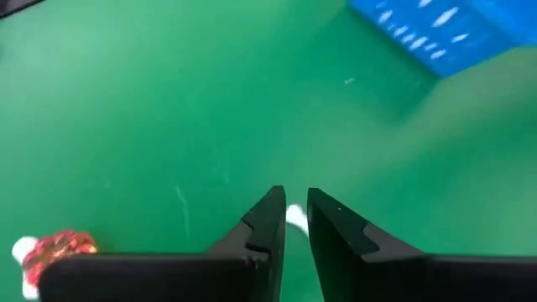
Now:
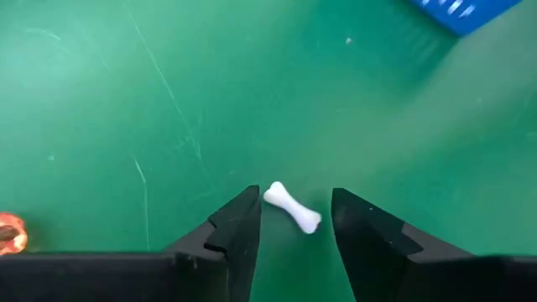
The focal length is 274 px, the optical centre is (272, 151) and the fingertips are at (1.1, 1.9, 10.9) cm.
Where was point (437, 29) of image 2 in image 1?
[422, 71]
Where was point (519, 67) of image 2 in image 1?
[490, 102]
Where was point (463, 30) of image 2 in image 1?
[444, 73]
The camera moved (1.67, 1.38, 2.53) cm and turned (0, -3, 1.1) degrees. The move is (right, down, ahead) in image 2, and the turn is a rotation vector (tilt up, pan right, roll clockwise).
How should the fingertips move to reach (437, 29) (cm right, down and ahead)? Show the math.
Same point in image 1: (422, 71)
Lens distortion: small
Without the rotation = (422, 71) rotated by (0, 3, -1.1) degrees = (440, 65)
Shift in y = 65 − 29 = 36 px
Pixels from centre = 65 − 151 = -86 px
Depth = (focal length × move down − pixels from centre × move ahead) ÷ shift = (274 × 1.38 − (-86) × 2.53) ÷ 36 = (378.12 − (-217.58)) ÷ 36 = 595.7 ÷ 36 = 16.5 cm
Right of the camera ≈ 10.1 cm
Down from the camera ≈ -7.5 cm
Offset = (right, down, depth) − fingertips = (10.1, -7.5, 16.5) − (1.1, 1.9, 10.9) = (9.0, -9.4, 5.6) cm
Between the fingers? no
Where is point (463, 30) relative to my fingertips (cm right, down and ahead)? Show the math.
Same point in image 1: (444, 73)
Lens distortion: small
Without the rotation = (444, 73) rotated by (0, 3, -1.1) degrees = (463, 67)
Shift in y = 67 − 30 = 37 px
Pixels from centre = 67 − 151 = -84 px
Depth = (focal length × move down − pixels from centre × move ahead) ÷ shift = (274 × 1.38 − (-84) × 2.53) ÷ 37 = (378.12 − (-212.52)) ÷ 37 = 590.64 ÷ 37 = 16.0 cm
Right of the camera ≈ 11.4 cm
Down from the camera ≈ -7.2 cm
Offset = (right, down, depth) − fingertips = (11.4, -7.2, 16.0) − (1.1, 1.9, 10.9) = (10.3, -9.1, 5.1) cm
Between the fingers? no
